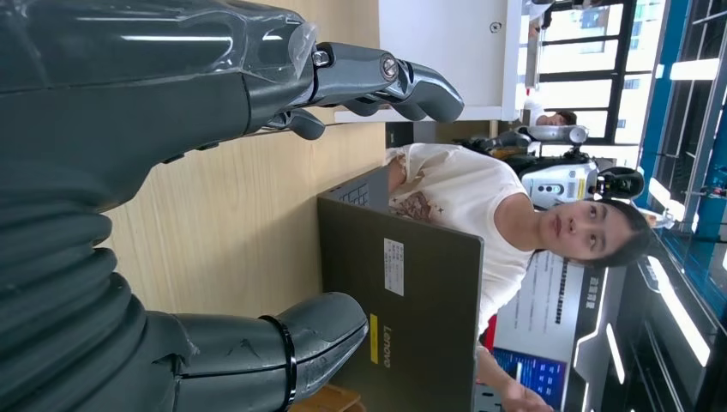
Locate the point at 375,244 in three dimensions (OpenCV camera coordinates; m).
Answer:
(0.014, 0.043, 0.443)

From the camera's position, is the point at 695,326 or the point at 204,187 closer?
the point at 204,187

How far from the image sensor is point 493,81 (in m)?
0.578

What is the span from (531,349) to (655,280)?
2.068m

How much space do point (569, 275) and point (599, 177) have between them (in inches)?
149.29

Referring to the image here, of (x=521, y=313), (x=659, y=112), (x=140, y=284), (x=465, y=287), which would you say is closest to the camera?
(x=140, y=284)

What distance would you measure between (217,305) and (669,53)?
5326 millimetres

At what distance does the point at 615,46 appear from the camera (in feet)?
15.117

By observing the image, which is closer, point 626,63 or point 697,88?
point 697,88

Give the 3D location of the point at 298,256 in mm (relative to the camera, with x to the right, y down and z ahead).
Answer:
(-87, 64, 495)

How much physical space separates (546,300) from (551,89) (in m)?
2.989

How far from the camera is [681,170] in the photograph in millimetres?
3731

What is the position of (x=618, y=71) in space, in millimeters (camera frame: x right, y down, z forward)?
(3234, -1736, 4659)

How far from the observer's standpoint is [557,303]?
17.144 ft

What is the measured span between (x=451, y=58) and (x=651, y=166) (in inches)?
190.84

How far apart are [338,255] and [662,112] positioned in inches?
199.91

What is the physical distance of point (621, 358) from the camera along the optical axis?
4597 mm

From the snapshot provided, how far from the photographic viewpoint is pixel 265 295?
0.440 metres

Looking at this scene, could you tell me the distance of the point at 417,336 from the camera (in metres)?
0.425

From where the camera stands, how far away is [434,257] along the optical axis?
381 millimetres

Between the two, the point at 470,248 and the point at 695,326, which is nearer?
the point at 470,248

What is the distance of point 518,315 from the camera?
17.599 ft

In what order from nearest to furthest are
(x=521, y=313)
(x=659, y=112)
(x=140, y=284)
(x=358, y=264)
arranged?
(x=140, y=284), (x=358, y=264), (x=659, y=112), (x=521, y=313)
